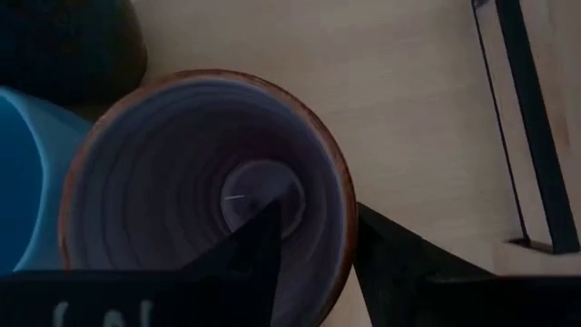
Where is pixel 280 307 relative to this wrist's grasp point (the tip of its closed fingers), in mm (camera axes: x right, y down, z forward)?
(-14, 25, -18)

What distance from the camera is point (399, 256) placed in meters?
0.07

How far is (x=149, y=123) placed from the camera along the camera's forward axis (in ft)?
0.32

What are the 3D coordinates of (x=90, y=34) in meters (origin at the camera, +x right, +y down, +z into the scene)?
(-0.094, -0.061, 0.135)

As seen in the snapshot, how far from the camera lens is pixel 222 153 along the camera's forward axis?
136 millimetres

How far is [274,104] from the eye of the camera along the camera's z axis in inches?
3.58

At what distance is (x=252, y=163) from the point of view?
153mm

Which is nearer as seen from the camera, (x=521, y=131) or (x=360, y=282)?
(x=360, y=282)

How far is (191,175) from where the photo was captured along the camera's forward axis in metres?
0.13

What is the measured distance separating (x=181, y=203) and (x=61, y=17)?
91 millimetres

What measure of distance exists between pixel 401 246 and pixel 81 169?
93 millimetres

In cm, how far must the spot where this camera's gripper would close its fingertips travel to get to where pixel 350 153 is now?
8.4

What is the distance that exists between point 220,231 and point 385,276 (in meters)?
0.11

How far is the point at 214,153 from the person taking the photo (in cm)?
13.3

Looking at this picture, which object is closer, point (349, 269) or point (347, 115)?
point (349, 269)

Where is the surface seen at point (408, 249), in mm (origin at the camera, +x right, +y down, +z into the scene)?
(27, 19, 69)

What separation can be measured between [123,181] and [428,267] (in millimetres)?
98

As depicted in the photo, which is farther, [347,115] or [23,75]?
[347,115]

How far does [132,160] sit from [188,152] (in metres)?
0.02

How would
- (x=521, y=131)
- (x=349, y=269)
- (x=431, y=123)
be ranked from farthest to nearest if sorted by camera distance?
(x=431, y=123) → (x=521, y=131) → (x=349, y=269)

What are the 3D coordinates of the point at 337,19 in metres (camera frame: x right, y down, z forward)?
(0.030, -0.097, 0.193)

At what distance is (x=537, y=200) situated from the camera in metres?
0.14

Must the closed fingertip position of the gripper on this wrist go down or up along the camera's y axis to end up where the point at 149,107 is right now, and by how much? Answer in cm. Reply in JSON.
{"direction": "up", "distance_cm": 3.7}

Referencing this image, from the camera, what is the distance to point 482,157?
176 millimetres

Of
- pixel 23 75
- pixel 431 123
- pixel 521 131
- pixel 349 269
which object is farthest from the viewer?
pixel 431 123

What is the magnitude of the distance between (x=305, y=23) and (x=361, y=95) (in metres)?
0.06

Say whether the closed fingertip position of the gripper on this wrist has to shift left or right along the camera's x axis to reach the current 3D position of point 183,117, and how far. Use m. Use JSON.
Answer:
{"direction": "left", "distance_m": 0.048}
